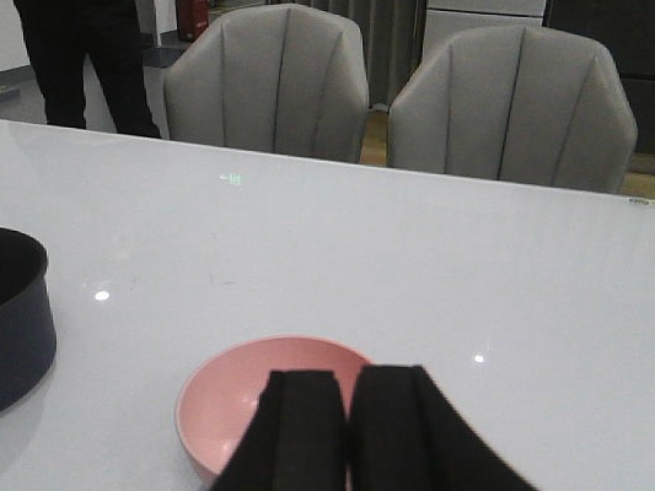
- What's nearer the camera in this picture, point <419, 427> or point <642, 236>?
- Point <419, 427>.
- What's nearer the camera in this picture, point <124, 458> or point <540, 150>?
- Point <124, 458>.
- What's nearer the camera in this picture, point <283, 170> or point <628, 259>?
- Point <628, 259>.
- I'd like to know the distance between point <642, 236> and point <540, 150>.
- 51.4 centimetres.
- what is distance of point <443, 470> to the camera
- 8.0 centimetres.
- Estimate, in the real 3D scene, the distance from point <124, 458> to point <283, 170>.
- 55.8 centimetres.
